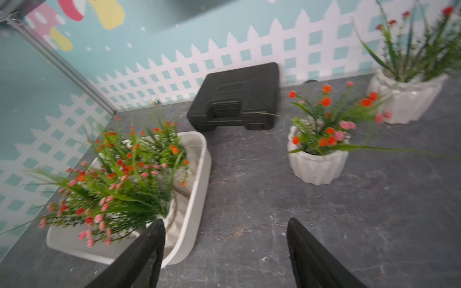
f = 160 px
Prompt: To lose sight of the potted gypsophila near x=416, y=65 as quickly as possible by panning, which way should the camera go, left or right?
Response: left

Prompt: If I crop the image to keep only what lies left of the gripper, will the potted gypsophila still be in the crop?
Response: no

